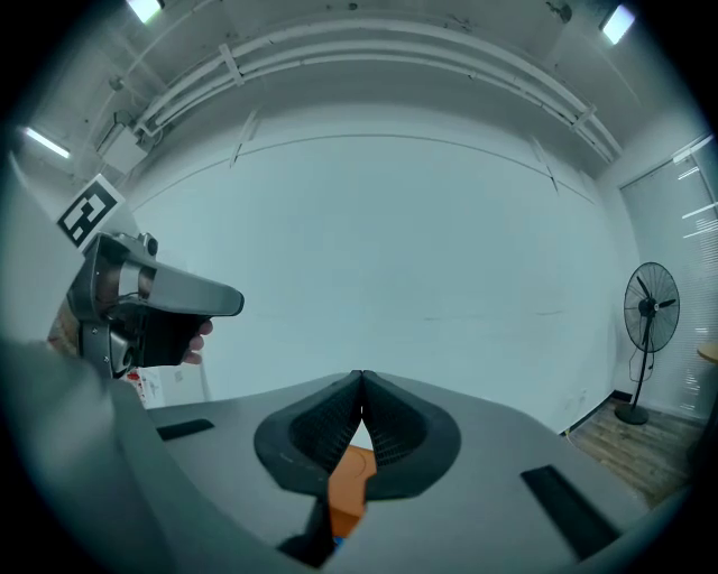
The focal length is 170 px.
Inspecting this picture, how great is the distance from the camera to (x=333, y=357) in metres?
0.680

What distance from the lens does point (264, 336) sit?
703mm

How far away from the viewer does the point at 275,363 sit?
68.5 cm

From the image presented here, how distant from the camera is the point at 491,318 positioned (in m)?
0.668

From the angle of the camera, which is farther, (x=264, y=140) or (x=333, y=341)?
(x=264, y=140)

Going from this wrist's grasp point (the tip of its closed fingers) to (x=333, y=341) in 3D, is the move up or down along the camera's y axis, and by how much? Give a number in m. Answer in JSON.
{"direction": "down", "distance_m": 0.177}

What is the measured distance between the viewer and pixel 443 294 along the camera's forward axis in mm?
695

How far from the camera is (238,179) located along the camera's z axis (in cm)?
82.2

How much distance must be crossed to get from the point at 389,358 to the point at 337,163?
1016 mm

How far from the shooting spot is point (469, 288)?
69.3 centimetres

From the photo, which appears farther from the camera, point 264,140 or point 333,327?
point 264,140

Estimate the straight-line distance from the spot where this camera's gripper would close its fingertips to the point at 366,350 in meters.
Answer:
0.610

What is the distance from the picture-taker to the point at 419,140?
81.3 cm

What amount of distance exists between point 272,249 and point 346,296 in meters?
0.429

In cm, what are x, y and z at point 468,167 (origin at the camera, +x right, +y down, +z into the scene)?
(63.4, -70.6, 78.0)

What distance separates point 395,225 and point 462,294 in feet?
1.426

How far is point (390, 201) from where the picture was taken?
0.761m

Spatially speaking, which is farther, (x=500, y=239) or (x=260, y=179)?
(x=260, y=179)

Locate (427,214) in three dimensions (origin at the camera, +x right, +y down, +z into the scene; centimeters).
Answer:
(32.1, -34.7, 74.7)

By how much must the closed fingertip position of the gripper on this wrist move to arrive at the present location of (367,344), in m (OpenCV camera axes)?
(0.033, 0.188, 0.575)

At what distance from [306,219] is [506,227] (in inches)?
41.41

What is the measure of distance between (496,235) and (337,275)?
83.0 cm

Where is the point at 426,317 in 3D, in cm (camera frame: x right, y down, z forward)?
(27.8, 13.2, 68.5)

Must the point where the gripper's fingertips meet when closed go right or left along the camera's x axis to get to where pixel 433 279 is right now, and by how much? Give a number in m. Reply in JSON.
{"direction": "right", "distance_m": 0.323}

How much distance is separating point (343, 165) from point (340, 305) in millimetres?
742
